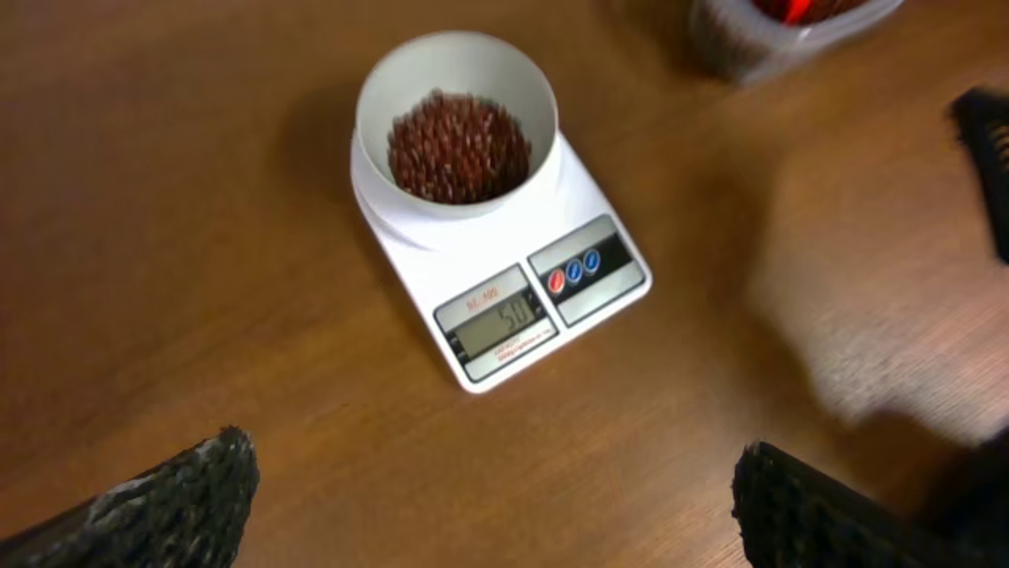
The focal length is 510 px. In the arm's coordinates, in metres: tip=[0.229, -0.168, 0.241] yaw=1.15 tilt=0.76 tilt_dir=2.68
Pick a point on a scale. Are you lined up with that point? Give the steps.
Scale: pixel (521, 275)
Spot straight below the gripper: (485, 451)
Offset right in the picture ≈ 0.021 m
Offset up in the picture ≈ 0.114 m
Picture right, in the arm's axes = (cos(yaw), sin(yaw)) = (cos(1.15), sin(1.15)) = (0.408, 0.913)
Picture up, in the arm's axes = (-sin(yaw), cos(yaw)) = (-0.913, 0.408)
Move = offset right × picture right + offset up × picture up = 0.021 × (0.408, 0.913) + 0.114 × (-0.913, 0.408) = (-0.096, 0.066) m
New position = tip + move = (0.229, -0.168) + (-0.096, 0.066) = (0.133, -0.102) m
Length of the move = √((-0.096)² + 0.066²) = 0.116 m
Lined up (within 0.02 m)? 0.116 ≥ 0.02, so no
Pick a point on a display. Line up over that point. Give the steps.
Display: pixel (510, 316)
Spot straight below the gripper: (485, 451)
Offset right in the picture ≈ 0.015 m
Offset up in the picture ≈ 0.087 m
Picture right, in the arm's axes = (cos(yaw), sin(yaw)) = (cos(1.15), sin(1.15)) = (0.408, 0.913)
Picture up, in the arm's axes = (-sin(yaw), cos(yaw)) = (-0.913, 0.408)
Move = offset right × picture right + offset up × picture up = 0.015 × (0.408, 0.913) + 0.087 × (-0.913, 0.408) = (-0.073, 0.049) m
New position = tip + move = (0.229, -0.168) + (-0.073, 0.049) = (0.156, -0.119) m
Length of the move = √((-0.073)² + 0.049²) = 0.088 m
Lined up to begin with (within 0.02 m)? 0.088 ≥ 0.02, so no
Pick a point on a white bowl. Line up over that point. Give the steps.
White bowl: pixel (457, 62)
Spot straight below the gripper: (485, 451)
Offset right in the picture ≈ -0.025 m
Offset up in the picture ≈ 0.242 m
Picture right, in the arm's axes = (cos(yaw), sin(yaw)) = (cos(1.15), sin(1.15)) = (0.408, 0.913)
Picture up, in the arm's axes = (-sin(yaw), cos(yaw)) = (-0.913, 0.408)
Move = offset right × picture right + offset up × picture up = -0.025 × (0.408, 0.913) + 0.242 × (-0.913, 0.408) = (-0.231, 0.076) m
New position = tip + move = (0.229, -0.168) + (-0.231, 0.076) = (-0.002, -0.092) m
Length of the move = √((-0.231)² + 0.076²) = 0.243 m
Lined up to begin with (within 0.02 m)? 0.243 ≥ 0.02, so no
